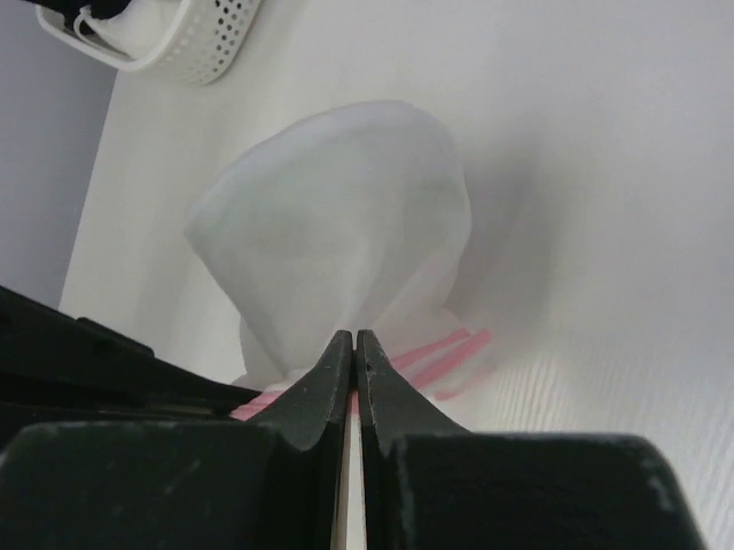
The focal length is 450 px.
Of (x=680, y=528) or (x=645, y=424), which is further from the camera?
(x=645, y=424)

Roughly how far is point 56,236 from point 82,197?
0.230 feet

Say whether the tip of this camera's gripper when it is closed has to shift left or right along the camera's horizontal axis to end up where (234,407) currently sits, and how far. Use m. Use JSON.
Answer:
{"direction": "left", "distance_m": 0.046}

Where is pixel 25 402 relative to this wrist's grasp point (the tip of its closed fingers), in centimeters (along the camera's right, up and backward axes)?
(-10.0, -1.8, 1.4)

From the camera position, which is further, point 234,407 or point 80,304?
point 80,304

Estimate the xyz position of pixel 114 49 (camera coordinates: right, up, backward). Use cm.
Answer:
(-28.1, 25.5, -49.3)

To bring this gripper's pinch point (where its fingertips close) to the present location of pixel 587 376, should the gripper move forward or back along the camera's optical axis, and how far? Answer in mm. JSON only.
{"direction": "forward", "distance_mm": 125}

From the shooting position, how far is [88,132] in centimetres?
67.0

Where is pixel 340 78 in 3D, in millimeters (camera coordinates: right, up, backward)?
(-24, 181, -404)

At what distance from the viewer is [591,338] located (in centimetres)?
27.5

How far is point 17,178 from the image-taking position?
62.2cm

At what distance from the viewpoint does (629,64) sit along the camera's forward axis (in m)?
0.280

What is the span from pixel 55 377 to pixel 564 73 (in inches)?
12.95

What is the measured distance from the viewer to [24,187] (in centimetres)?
63.0

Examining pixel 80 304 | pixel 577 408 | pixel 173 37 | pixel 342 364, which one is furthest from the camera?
pixel 80 304

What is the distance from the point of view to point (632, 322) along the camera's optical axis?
26.4 centimetres

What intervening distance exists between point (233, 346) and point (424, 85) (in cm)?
29.4

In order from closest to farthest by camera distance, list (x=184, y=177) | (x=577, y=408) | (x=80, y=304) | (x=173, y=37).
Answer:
(x=577, y=408) < (x=173, y=37) < (x=184, y=177) < (x=80, y=304)

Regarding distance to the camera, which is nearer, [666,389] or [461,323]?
[666,389]

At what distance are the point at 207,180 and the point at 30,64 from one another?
35.1 centimetres

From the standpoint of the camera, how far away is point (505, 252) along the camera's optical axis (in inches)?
12.16

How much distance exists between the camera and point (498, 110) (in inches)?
12.69

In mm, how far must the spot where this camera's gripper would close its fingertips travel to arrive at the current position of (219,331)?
336

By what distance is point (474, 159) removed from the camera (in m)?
0.328

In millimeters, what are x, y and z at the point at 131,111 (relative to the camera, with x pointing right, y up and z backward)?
(-309, 220, -584)

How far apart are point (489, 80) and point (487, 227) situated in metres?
0.110

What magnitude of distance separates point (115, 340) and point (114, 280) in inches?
18.44
